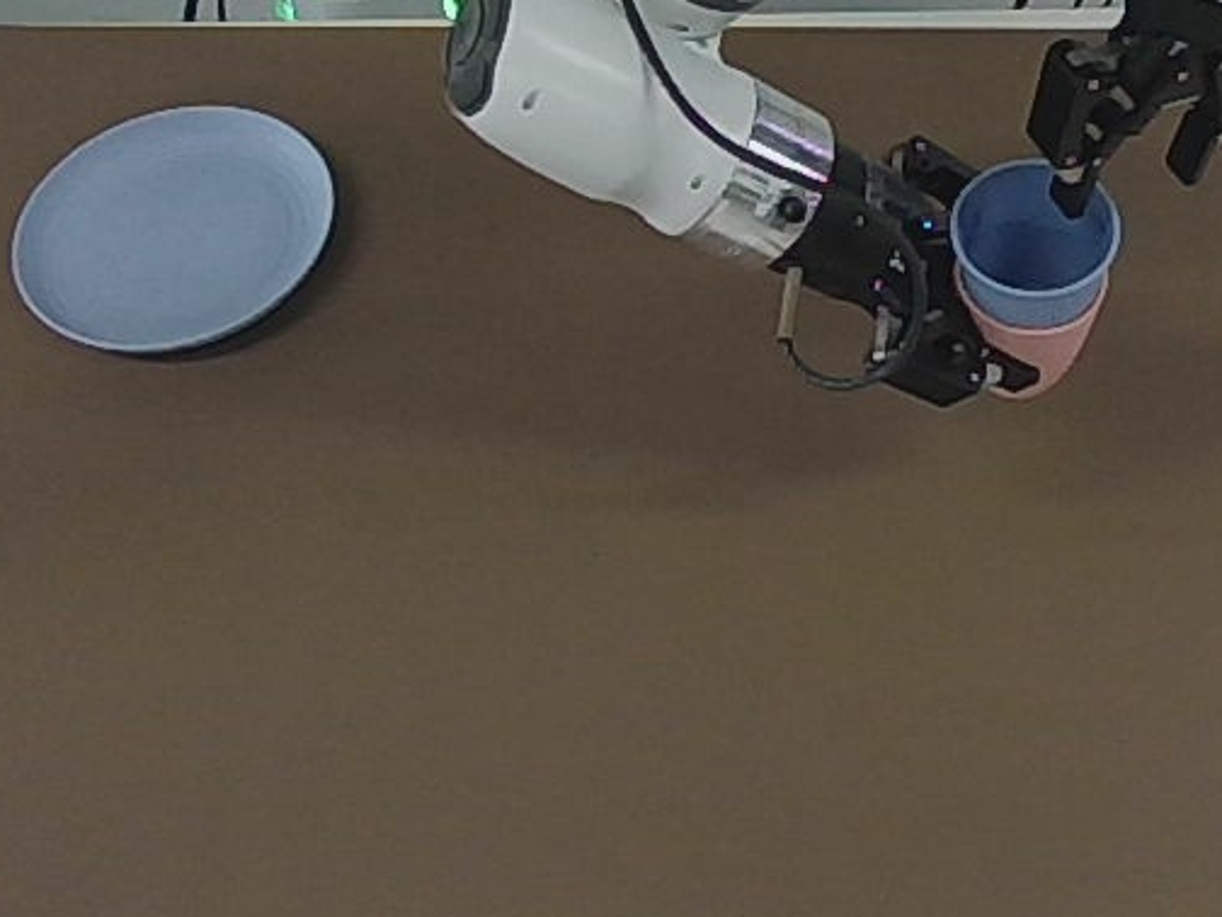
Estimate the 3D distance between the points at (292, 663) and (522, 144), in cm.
42.7
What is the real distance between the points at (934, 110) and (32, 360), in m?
0.691
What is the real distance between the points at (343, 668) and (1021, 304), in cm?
48.3
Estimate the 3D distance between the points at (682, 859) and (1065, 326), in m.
0.379
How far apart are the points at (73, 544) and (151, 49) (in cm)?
44.7
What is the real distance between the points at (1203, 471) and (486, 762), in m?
0.501
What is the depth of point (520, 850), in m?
0.856
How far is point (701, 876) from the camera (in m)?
0.846
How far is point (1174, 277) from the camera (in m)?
1.102
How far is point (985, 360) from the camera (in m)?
0.782
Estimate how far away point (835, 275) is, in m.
0.747
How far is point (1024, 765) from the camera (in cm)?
88.5
